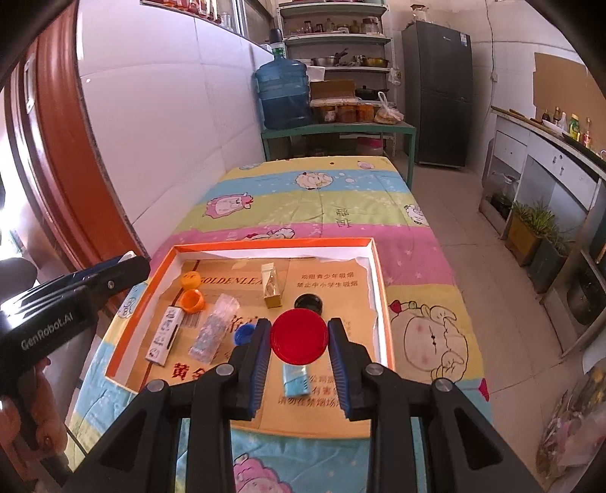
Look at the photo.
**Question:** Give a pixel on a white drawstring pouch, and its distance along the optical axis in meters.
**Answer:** There isn't a white drawstring pouch in this view.

**Question:** Point to the black cap.
**Answer:** (308, 302)

**Question:** How far from the point at (293, 211) is the gold box seen at (270, 289)? Tell me briefly.
**Answer:** Best guess: 0.20 meters.

